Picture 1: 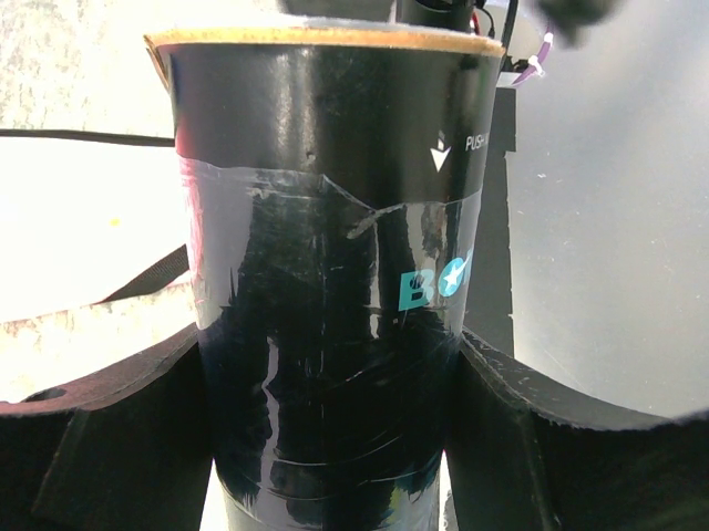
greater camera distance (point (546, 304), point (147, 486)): Point (546, 304).
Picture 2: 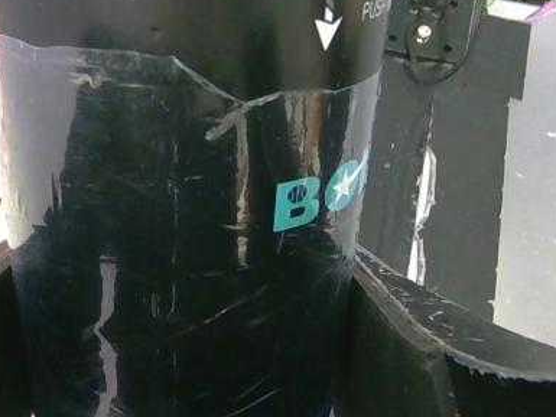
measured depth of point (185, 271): 3 inches.
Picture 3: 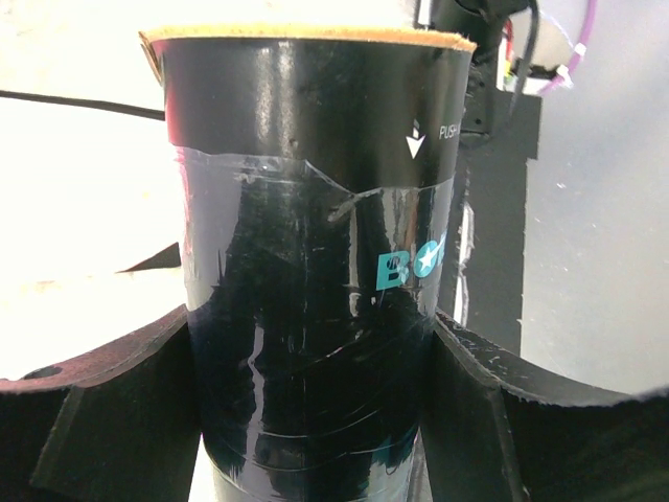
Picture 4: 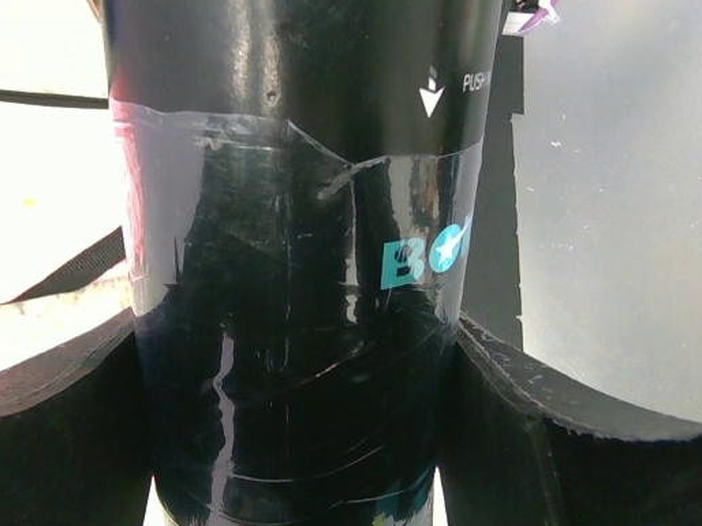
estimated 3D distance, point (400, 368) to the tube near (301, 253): 1 inch.
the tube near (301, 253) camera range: 3 inches.
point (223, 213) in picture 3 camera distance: 3 inches.
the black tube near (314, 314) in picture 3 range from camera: 3 inches.
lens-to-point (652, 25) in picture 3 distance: 16 inches.
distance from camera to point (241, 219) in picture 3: 3 inches.
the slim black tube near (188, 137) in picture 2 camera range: 3 inches.
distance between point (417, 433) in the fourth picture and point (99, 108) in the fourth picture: 13 inches.
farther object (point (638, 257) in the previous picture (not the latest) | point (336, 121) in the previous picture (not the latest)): Point (638, 257) in the previous picture (not the latest).
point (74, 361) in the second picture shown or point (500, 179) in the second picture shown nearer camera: Point (74, 361) in the second picture shown.
